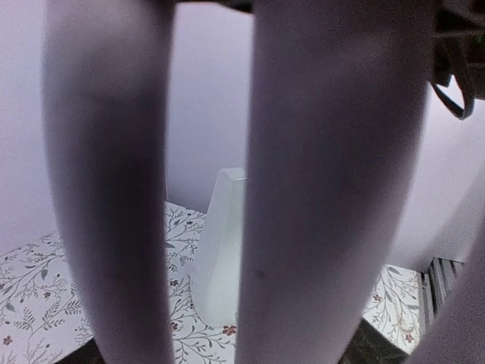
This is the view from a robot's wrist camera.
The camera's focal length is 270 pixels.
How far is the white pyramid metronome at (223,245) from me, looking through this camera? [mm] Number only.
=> 296
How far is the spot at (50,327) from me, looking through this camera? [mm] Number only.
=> 261
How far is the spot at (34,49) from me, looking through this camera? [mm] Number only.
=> 359
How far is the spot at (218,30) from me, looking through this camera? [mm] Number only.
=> 540
